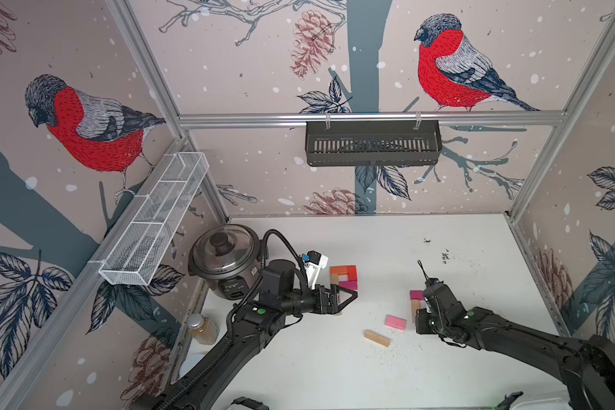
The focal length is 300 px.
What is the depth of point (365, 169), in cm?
112.8
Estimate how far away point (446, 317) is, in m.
0.687
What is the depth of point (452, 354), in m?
0.882
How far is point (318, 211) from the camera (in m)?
1.276
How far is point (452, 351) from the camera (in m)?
0.890
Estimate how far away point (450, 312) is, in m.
0.692
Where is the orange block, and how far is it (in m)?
(339, 270), 1.058 m
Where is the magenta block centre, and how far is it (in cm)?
(353, 285), 101.5 cm
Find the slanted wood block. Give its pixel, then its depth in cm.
(371, 336), 90.7 cm
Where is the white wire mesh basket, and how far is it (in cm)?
(134, 257), 71.6 cm
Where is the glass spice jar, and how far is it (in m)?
(202, 329), 0.844 m
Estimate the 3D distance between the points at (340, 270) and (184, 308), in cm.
53.8
